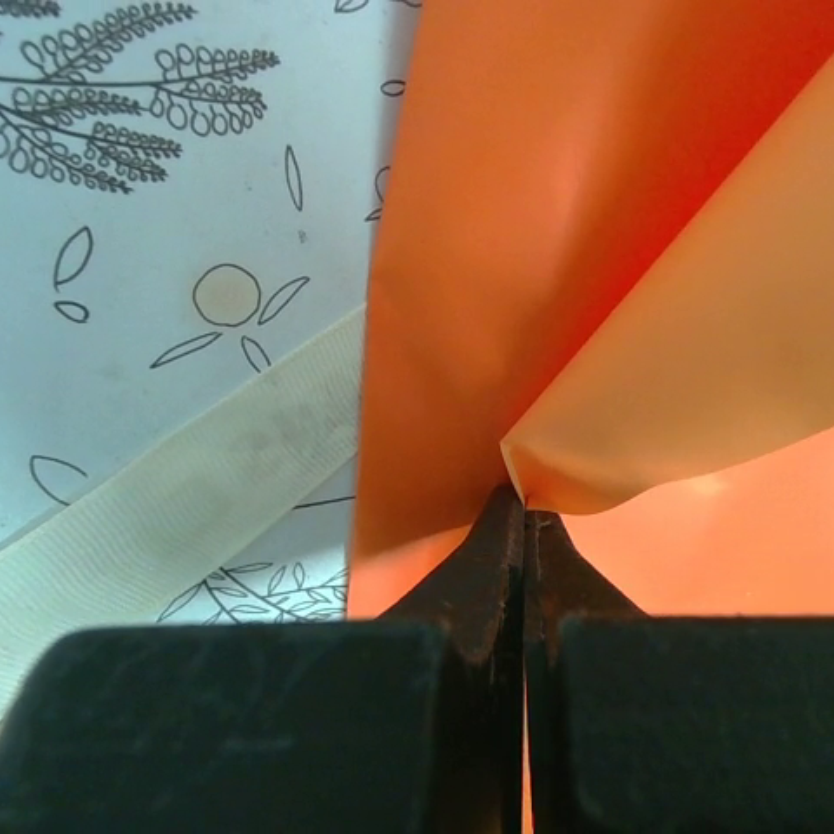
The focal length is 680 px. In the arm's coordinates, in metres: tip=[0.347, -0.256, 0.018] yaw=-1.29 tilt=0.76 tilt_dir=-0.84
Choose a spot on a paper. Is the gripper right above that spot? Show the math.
Paper: at (664, 261)
Where the gripper would land: (512, 495)
Error right in the image ≈ 0.027 m
Error up in the image ≈ 0.051 m
Image right, in the arm's axes = (cos(yaw), sin(yaw)) = (cos(-1.29), sin(-1.29)) = (0.277, -0.961)
Image up, in the arm's axes = (-sin(yaw), cos(yaw)) = (0.961, 0.277)
Move = error right × image right + error up × image up = 0.027 × (0.277, -0.961) + 0.051 × (0.961, 0.277) = (0.056, -0.012) m
Goal = tip + move = (0.347, -0.256) + (0.056, -0.012) = (0.403, -0.268) m
Distance to move = √(0.056² + (-0.012)²) = 0.057 m
Lined up (within 0.02 m)? 0.057 ≥ 0.02, so no
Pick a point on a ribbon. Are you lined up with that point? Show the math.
Ribbon: at (162, 504)
Where the gripper would land: (512, 495)
Error right in the image ≈ -0.065 m
Error up in the image ≈ 0.030 m
Image right, in the arm's axes = (cos(yaw), sin(yaw)) = (cos(-1.29), sin(-1.29)) = (0.277, -0.961)
Image up, in the arm's axes = (-sin(yaw), cos(yaw)) = (0.961, 0.277)
Move = error right × image right + error up × image up = -0.065 × (0.277, -0.961) + 0.030 × (0.961, 0.277) = (0.011, 0.071) m
Goal = tip + move = (0.347, -0.256) + (0.011, 0.071) = (0.358, -0.185) m
Distance to move = √(0.011² + 0.071²) = 0.072 m
Lined up (within 0.02 m)? 0.072 ≥ 0.02, so no
